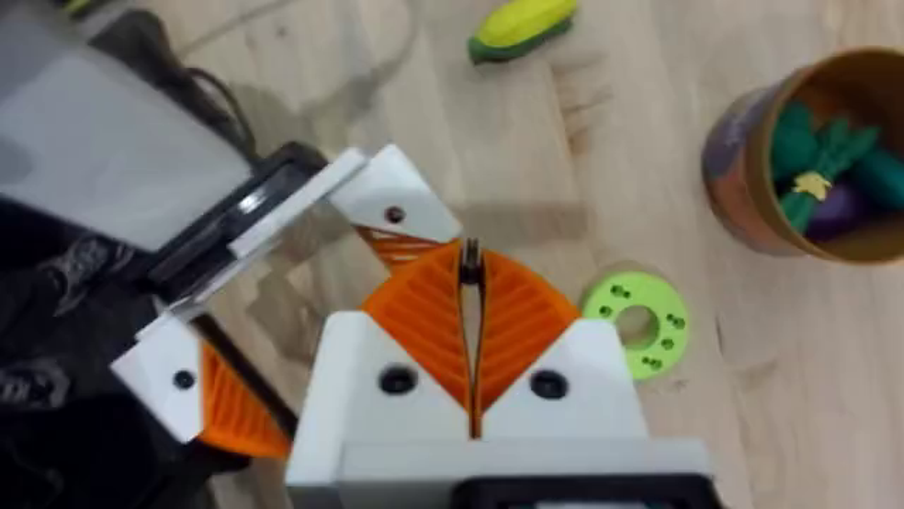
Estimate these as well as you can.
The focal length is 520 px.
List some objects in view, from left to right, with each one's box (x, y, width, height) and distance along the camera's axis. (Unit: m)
1. green toy vegetable: [468, 0, 110, 64]; 0.386 m
2. green plastic ring: [582, 271, 107, 109]; 0.426 m
3. brown cylindrical container: [702, 48, 202, 216]; 0.366 m
4. green toy vegetable: [771, 100, 48, 82]; 0.375 m
5. green toy vegetable: [780, 119, 100, 113]; 0.373 m
6. purple toy eggplant: [807, 180, 69, 62]; 0.381 m

